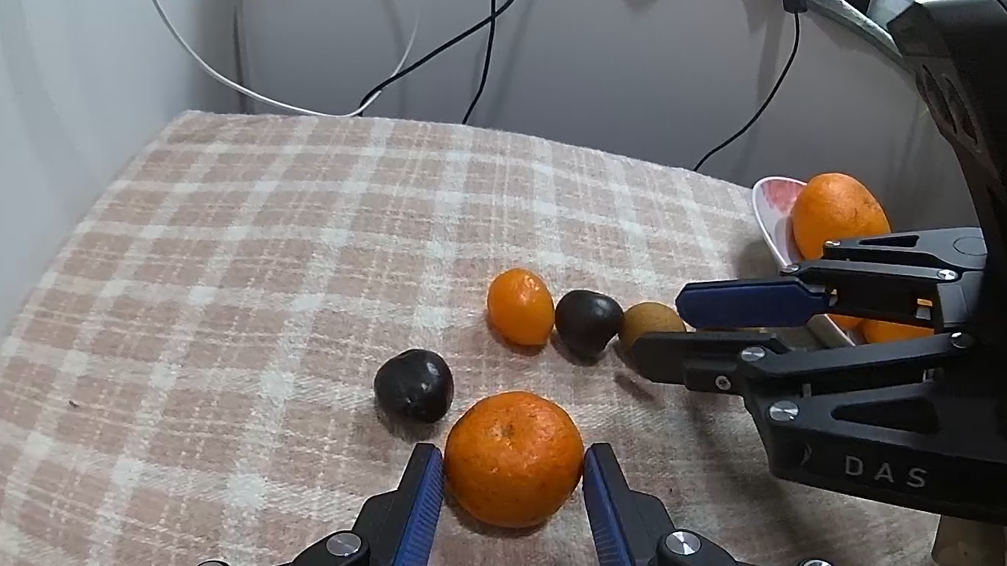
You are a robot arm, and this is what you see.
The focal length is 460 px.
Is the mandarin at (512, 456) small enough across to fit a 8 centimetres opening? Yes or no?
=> Yes.
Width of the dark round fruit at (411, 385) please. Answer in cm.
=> Somewhere near 2.4 centimetres.
